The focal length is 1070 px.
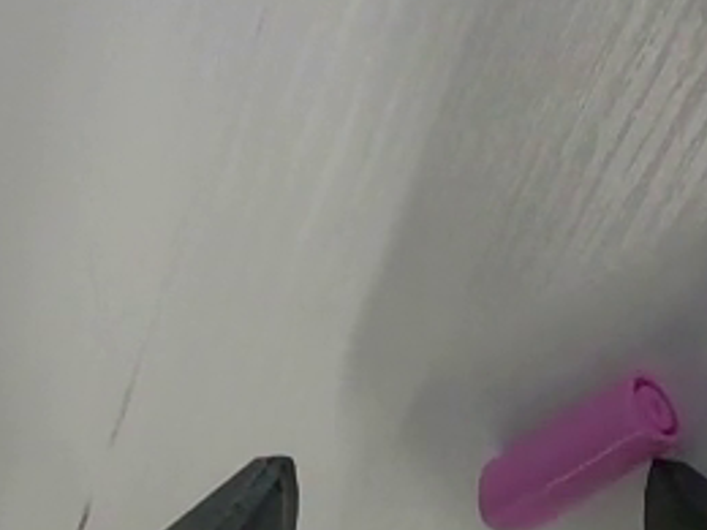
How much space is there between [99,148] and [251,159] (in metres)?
0.033

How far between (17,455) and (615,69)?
0.492 ft

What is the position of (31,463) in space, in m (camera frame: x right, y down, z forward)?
(-0.065, 0.041, 0.224)

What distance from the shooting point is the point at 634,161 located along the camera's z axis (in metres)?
0.138

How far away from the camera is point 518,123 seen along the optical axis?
0.481 feet

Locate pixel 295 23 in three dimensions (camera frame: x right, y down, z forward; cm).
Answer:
(-0.8, -3.6, 16.3)

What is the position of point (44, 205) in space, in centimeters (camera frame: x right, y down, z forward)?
(-5.5, -1.0, 20.2)

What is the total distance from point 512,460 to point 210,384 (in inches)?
2.40

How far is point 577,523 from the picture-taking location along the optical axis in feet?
0.510

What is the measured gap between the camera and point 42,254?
0.206 metres

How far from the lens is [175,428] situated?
0.650 ft

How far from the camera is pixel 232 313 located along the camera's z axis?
0.603ft

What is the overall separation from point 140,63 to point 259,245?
0.117 ft

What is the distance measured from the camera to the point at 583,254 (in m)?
0.145

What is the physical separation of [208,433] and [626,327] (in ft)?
0.274

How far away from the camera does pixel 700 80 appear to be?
0.131 metres

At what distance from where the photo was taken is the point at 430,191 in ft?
0.513
